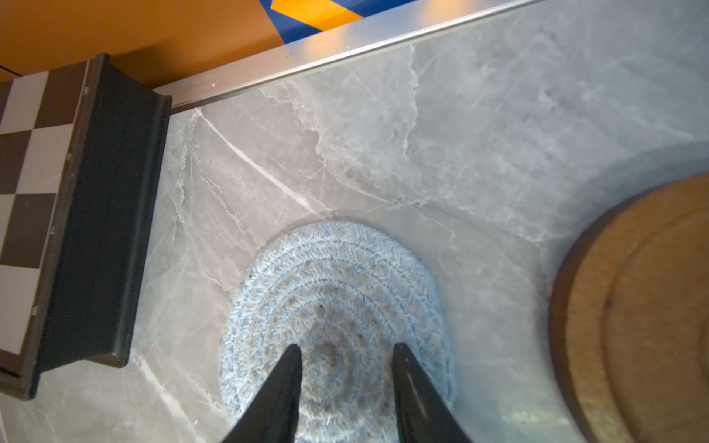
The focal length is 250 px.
Operator: The pale-blue spiral at pixel (x=333, y=307) is not as close as the wooden disc at pixel (x=637, y=318) to which side edge of the photo, right or left?
A: left B: right
Robot: B: right
Operator: To set a block down between the pale-blue spiral at pixel (x=333, y=307) and the wooden disc at pixel (x=637, y=318) in the image, which side of the wooden disc at pixel (x=637, y=318) should it go on, right or left?
A: left B: right
Robot: A: left
